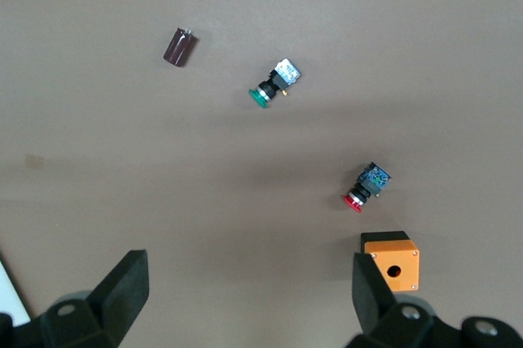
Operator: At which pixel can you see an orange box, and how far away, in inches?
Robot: [394, 262], 21 in
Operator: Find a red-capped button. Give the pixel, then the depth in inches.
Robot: [365, 187], 22 in
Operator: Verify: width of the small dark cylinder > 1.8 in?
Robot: no
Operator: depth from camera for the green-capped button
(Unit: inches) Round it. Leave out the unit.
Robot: 21
